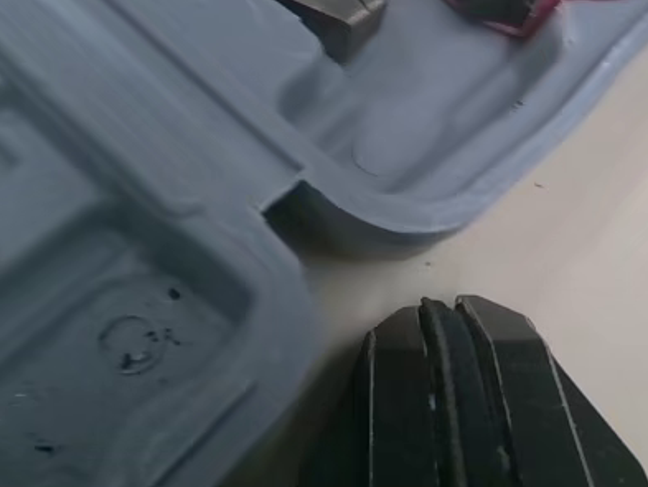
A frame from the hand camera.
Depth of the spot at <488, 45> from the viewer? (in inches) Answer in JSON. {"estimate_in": 4}
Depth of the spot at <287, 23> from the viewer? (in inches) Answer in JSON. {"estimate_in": 3}
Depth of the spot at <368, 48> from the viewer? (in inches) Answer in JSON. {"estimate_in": 4}
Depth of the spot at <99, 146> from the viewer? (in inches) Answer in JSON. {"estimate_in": 3}
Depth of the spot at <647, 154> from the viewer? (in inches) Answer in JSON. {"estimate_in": 4}
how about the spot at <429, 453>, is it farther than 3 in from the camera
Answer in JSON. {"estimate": false}
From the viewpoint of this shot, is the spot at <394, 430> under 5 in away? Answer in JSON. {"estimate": true}
